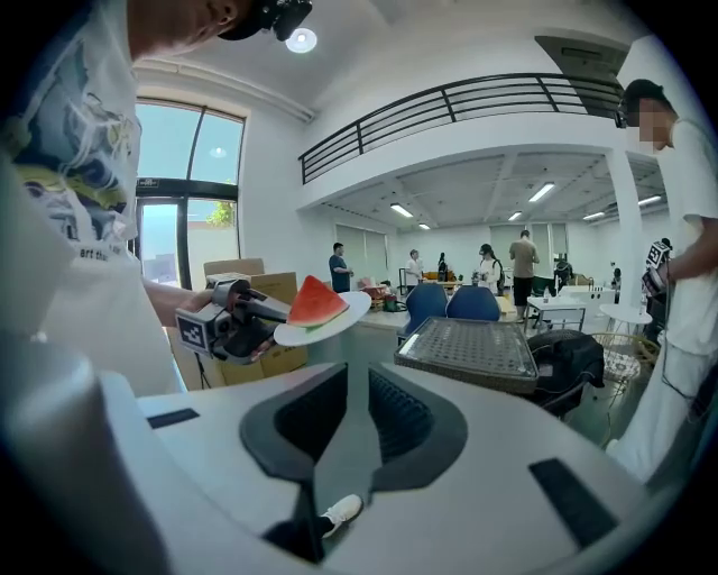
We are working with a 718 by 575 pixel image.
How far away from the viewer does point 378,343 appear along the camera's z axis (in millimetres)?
2360

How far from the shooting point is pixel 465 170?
7.303ft

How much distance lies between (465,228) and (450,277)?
194.4 centimetres

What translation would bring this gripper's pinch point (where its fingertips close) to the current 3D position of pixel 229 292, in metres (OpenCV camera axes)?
(-0.186, -0.038, 0.110)

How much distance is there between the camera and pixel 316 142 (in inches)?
113.20

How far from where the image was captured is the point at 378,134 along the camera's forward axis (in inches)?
85.12

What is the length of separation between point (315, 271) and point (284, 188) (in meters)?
1.873

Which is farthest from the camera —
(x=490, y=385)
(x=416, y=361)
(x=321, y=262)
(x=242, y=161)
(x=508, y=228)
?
(x=508, y=228)

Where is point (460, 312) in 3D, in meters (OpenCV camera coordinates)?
(0.825, 0.248, 1.246)

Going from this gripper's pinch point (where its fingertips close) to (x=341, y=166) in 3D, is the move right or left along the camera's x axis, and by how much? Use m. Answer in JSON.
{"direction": "left", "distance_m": 0.275}

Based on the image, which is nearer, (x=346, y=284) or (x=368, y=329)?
(x=368, y=329)

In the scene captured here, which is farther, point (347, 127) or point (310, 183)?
point (310, 183)

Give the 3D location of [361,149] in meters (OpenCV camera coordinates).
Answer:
(0.046, -2.137, 2.330)

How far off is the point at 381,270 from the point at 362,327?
3658 mm

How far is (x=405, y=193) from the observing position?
3121mm

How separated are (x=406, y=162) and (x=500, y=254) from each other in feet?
18.021

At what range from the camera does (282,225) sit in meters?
3.013

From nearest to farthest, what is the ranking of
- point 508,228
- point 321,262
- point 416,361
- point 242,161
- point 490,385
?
1. point 490,385
2. point 416,361
3. point 242,161
4. point 321,262
5. point 508,228

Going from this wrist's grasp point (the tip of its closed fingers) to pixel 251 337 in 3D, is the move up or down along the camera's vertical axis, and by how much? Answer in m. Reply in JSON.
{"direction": "down", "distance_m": 0.031}

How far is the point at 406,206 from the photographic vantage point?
4.198 meters

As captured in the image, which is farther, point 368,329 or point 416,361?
point 368,329

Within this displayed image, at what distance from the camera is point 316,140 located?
9.424ft

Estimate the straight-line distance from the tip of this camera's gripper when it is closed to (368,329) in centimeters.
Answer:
292.6

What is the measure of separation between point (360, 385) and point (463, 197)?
4339 millimetres

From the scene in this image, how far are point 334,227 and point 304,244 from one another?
1.092 m

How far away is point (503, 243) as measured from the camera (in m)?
4.917

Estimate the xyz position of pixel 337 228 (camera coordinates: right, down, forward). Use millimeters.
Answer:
(-593, -1462, 4467)
